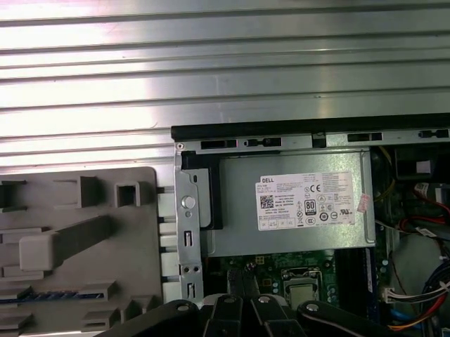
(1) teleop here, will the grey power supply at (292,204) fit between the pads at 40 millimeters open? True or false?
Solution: false
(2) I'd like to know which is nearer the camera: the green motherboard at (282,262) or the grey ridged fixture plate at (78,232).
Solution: the grey ridged fixture plate
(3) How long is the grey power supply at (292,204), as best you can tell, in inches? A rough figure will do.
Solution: ~4 inches
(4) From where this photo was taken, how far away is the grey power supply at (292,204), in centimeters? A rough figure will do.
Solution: ~22 centimeters
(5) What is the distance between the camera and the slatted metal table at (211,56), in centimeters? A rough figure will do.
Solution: ~38 centimeters
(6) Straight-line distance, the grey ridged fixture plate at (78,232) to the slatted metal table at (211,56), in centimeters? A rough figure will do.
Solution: ~27 centimeters
